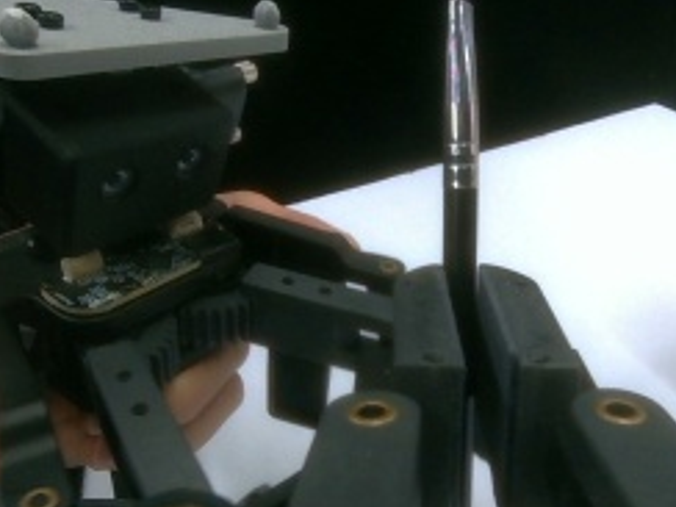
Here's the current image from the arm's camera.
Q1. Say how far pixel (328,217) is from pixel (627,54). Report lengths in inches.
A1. 33.0 in.

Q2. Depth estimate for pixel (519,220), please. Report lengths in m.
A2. 0.409 m.

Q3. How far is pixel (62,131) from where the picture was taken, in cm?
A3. 13.4 cm.

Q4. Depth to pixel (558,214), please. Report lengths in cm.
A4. 40.7 cm.

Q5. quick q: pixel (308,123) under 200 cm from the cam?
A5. Yes.

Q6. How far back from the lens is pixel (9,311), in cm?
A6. 14.2 cm.

